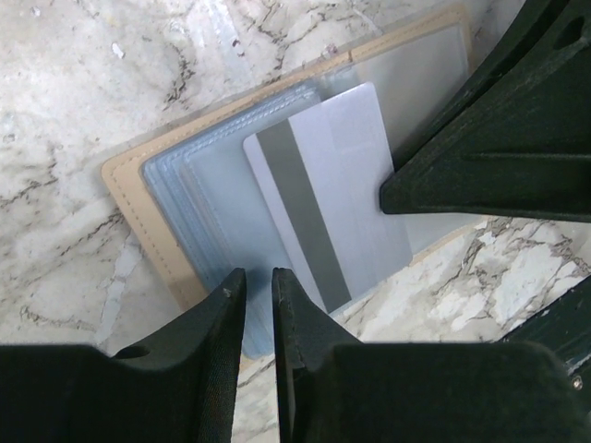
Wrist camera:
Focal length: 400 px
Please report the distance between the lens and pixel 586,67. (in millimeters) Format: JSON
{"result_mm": 127}
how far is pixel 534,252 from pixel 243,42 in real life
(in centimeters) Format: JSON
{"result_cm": 20.6}
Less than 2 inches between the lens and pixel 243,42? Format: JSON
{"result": false}
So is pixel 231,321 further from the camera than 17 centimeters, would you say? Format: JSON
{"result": false}
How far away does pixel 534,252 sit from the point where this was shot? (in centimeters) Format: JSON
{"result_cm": 24.3}
